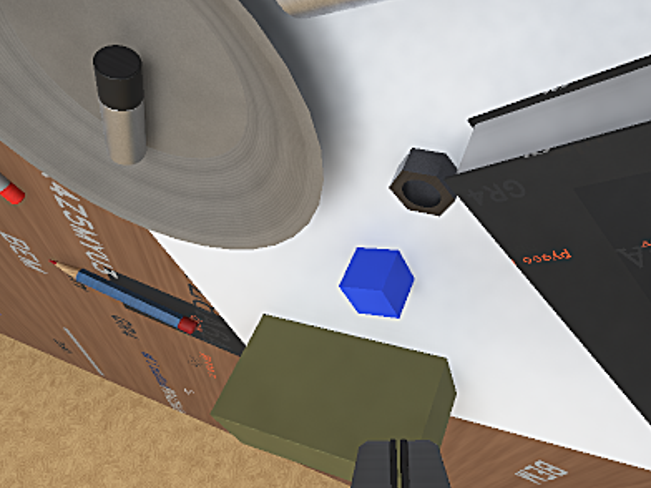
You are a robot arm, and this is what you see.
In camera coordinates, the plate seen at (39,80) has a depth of 9.1 inches.
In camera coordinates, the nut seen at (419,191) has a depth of 7.6 inches.
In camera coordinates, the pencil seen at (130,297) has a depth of 16.1 inches.
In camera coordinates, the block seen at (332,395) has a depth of 12.0 inches.
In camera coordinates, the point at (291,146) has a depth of 7.2 inches.
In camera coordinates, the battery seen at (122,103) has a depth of 7.9 inches.
